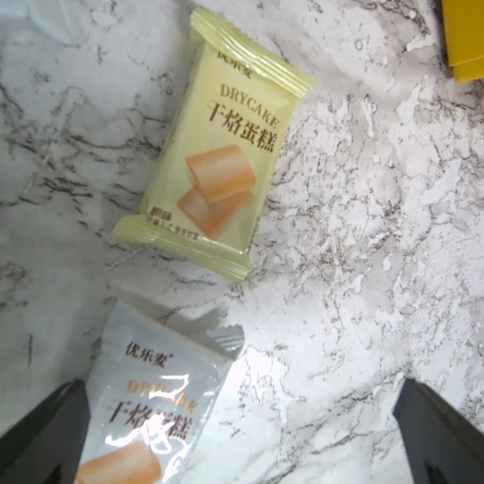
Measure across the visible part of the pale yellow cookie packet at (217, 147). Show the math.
Physical size ≈ 7.6 cm
Edge pixels: (179, 256), (255, 43)
Size in pixels = sqrt((255 - 179)^2 + (256 - 43)^2) = 226 px
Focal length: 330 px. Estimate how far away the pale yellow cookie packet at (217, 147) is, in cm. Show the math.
Distance = focal length * physical size / size in pixels = 330 * 7.6 / 226 = 11.1 cm
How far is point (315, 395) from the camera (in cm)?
17.0
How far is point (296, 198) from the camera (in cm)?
15.5
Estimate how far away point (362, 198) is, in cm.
17.6
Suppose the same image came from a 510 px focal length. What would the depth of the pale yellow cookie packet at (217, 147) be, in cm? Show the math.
Distance = focal length * physical size / size in pixels = 510 * 7.6 / 226 = 17.2 cm
